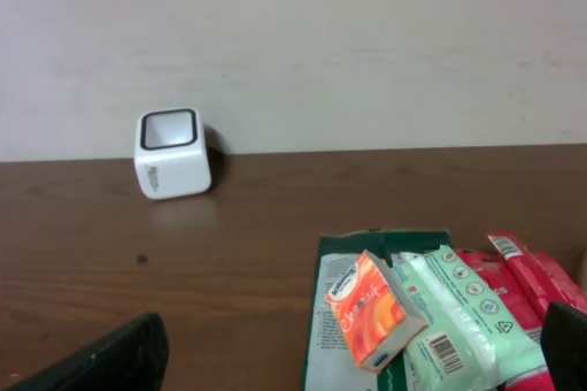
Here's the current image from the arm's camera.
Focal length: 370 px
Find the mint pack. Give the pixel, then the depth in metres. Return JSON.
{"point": [460, 316], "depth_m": 0.260}

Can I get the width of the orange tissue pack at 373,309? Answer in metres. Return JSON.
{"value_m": 0.053}

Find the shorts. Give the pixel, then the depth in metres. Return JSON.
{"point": null, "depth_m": null}

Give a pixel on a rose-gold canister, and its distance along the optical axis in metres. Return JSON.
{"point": null, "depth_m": null}

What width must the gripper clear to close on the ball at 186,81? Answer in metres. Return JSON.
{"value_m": null}

